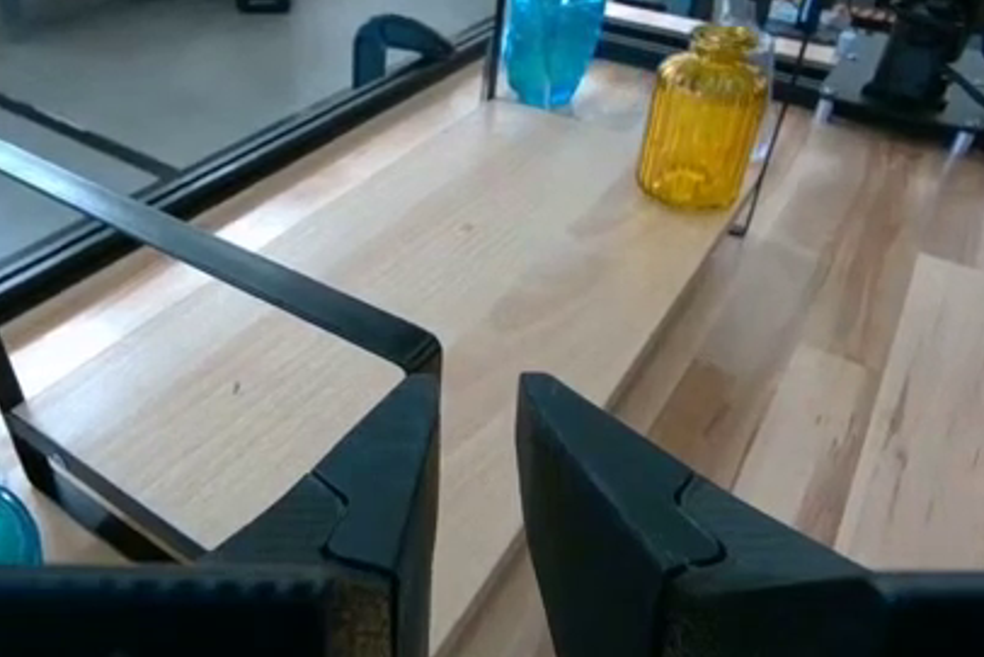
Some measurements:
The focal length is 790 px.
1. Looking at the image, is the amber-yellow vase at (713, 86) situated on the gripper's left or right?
Hmm, right.
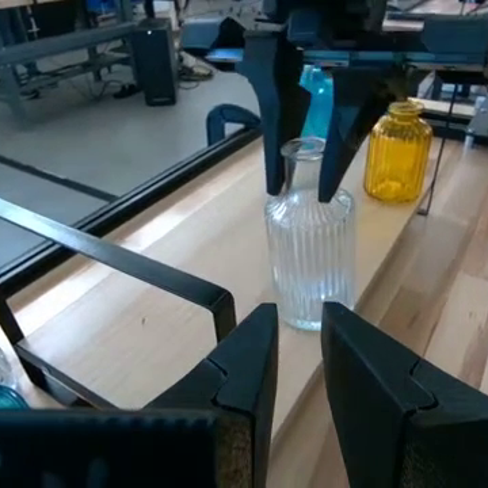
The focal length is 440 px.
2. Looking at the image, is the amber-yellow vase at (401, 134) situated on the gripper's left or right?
Hmm, right.
